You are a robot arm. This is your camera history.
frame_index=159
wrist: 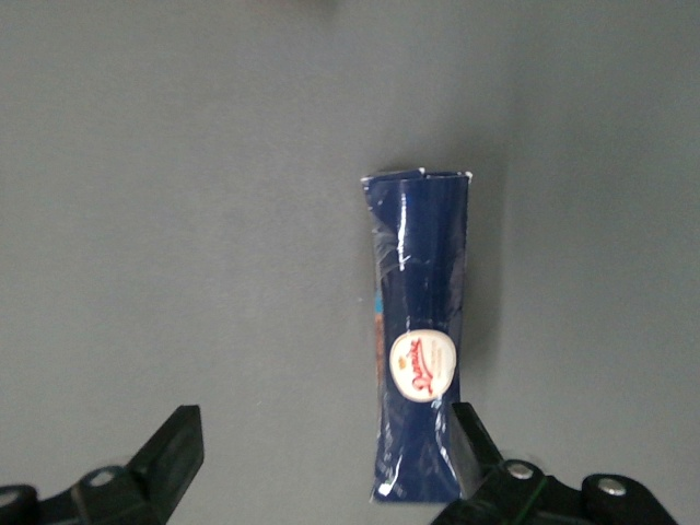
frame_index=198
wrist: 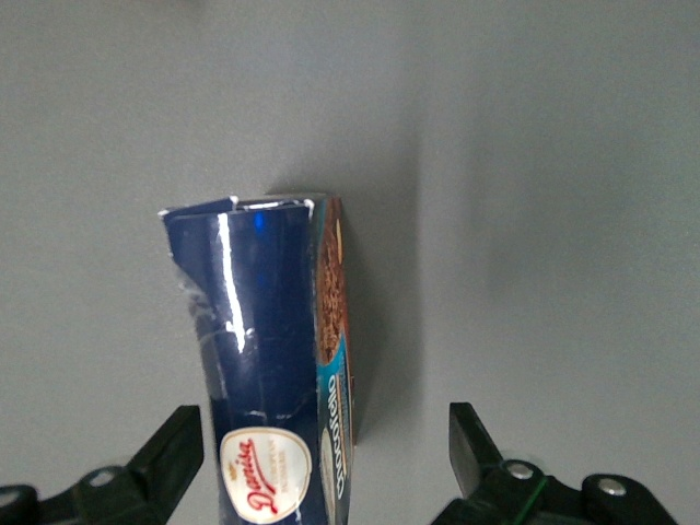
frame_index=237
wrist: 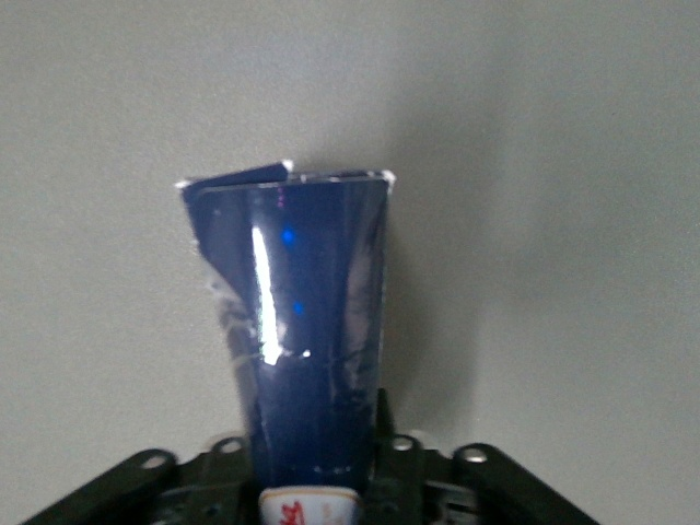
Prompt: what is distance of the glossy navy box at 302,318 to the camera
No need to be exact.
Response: about 4 inches

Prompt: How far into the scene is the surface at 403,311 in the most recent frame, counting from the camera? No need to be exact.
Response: about 7 inches

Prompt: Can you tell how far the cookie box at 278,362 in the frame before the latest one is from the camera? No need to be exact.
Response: about 5 inches

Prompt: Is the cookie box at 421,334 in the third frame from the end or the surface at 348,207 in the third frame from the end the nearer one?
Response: the cookie box at 421,334 in the third frame from the end

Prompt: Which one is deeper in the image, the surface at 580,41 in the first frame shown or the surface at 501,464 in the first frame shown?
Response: the surface at 580,41 in the first frame shown

